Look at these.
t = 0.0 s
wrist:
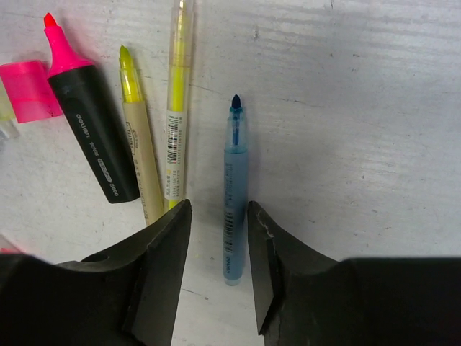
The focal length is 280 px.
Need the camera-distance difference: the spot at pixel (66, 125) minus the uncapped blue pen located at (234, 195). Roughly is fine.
By about 2 cm.
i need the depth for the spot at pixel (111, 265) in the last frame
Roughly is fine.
7 cm, roughly.
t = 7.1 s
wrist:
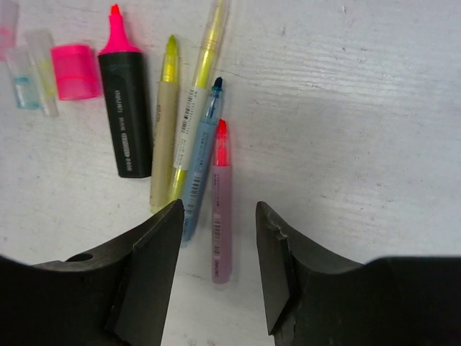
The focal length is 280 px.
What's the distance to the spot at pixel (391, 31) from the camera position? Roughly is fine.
Depth: 13 cm.
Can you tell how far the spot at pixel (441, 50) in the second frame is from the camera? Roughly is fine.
The camera is 13 cm from the spot at pixel (441, 50) in the second frame.
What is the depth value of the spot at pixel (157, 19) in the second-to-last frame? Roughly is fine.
Approximately 13 cm.
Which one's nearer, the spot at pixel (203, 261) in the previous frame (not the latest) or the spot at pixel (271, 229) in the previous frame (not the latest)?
the spot at pixel (271, 229) in the previous frame (not the latest)
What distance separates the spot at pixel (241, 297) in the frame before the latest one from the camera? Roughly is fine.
18 cm or so.
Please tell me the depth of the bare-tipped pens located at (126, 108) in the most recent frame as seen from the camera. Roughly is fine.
That's 16 cm.
